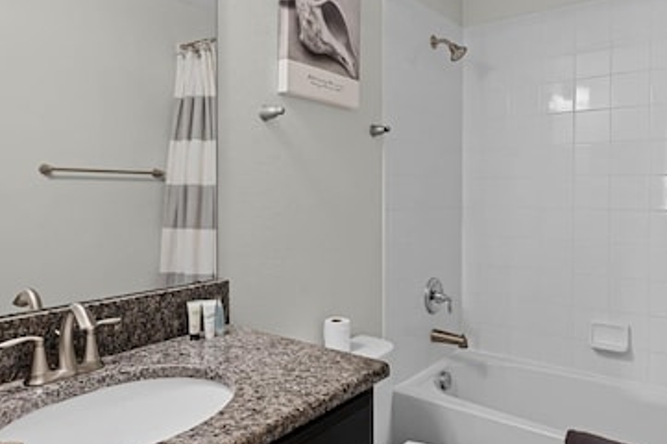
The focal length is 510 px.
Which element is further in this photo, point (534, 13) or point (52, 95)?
point (534, 13)

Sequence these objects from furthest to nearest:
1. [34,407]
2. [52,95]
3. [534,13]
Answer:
[534,13] > [52,95] > [34,407]

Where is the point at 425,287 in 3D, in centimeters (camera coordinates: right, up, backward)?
(44, -31, -247)

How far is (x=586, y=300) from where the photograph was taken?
2463mm

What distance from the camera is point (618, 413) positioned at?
2309mm

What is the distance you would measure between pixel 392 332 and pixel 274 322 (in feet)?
2.44

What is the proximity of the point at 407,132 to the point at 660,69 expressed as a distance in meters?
1.16

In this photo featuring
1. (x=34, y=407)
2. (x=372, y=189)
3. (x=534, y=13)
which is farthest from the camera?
(x=534, y=13)

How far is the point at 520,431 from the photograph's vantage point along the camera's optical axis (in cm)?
193

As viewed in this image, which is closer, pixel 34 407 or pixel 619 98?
pixel 34 407

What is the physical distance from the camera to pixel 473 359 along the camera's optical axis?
8.72ft

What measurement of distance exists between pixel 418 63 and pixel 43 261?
185 centimetres

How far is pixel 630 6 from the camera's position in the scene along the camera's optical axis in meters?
2.29

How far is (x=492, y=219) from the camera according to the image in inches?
108

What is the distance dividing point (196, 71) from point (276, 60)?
1.10ft

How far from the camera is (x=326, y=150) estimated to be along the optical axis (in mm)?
1863

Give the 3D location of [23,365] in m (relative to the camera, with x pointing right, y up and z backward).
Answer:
(-0.62, -0.28, -1.04)

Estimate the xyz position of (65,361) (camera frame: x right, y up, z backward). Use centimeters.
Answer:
(-53, -28, -104)

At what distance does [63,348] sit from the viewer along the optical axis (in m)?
1.04

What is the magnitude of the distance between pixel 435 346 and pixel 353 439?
5.17 ft

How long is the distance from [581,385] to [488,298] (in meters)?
0.59

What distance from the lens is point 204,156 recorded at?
1407 millimetres

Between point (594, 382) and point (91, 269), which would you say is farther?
point (594, 382)
